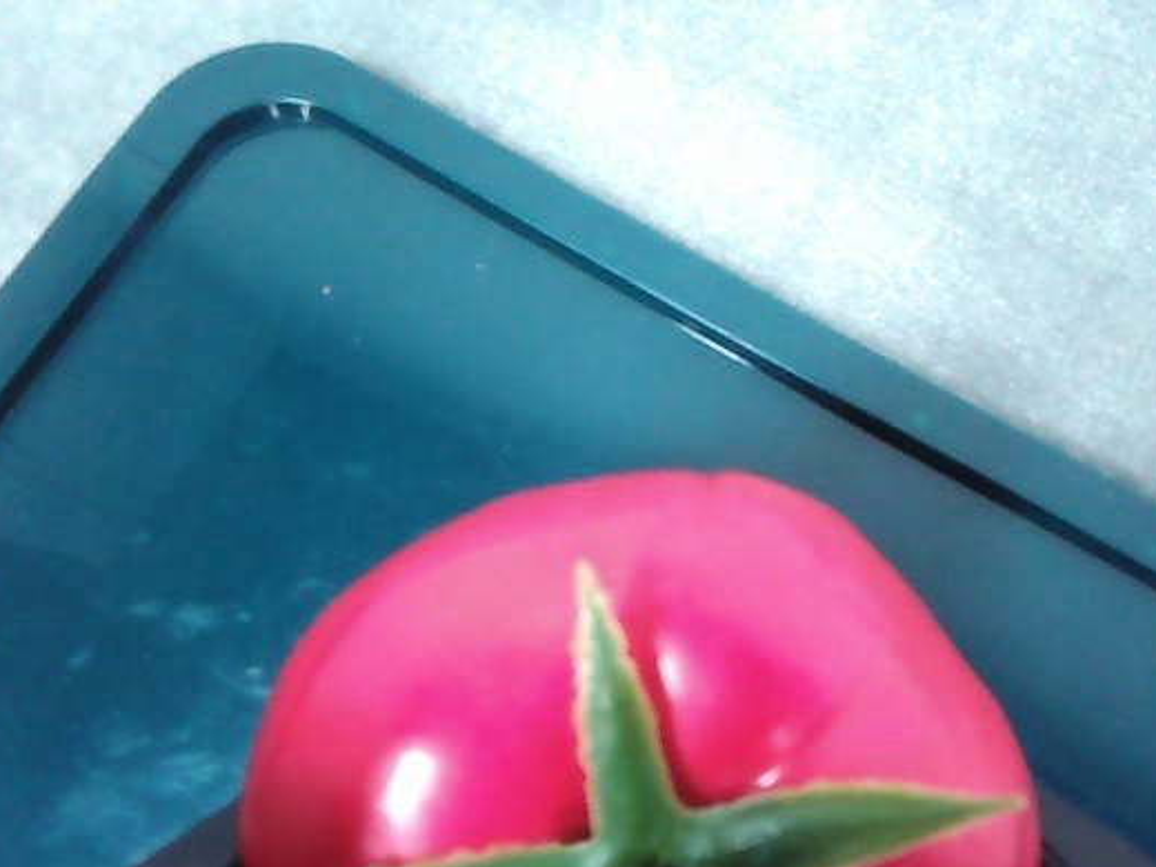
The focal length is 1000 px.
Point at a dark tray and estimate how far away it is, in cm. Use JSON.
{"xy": [314, 323], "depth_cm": 16.0}
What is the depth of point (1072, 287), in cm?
15.8
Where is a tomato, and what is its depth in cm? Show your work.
Position in the image: (754, 676)
Edges: (250, 769), (1025, 769)
Apparent size = 1025 - 250 = 775 px
Real size ~ 7.2 cm
Distance from the camera = focal length * real size / apparent size = 1000 * 7.2 / 775 = 9.3 cm
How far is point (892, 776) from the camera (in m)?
0.084
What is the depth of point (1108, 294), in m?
0.158
